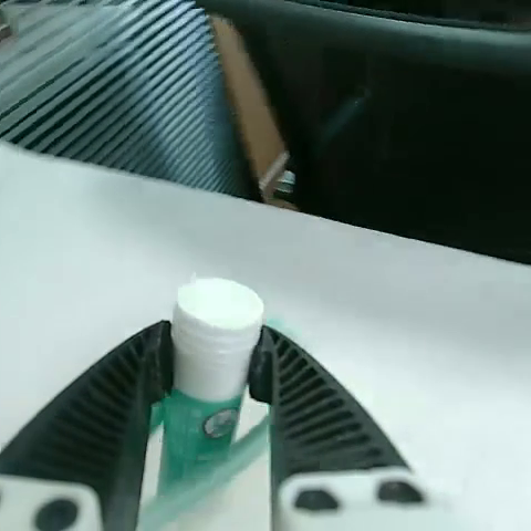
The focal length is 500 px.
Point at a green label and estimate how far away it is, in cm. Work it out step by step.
Pixel: (199, 428)
Edges: (164, 440), (229, 445)
Size in pixels = √((229 - 164)² + (445 - 440)²) = 65 px
Actual size ≈ 1.9 cm
Depth = focal length · actual size / size in pixels = 500 · 1.9 / 65 = 14.6 cm
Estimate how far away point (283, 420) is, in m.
0.097
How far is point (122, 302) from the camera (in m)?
0.407
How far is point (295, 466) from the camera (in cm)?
8.4
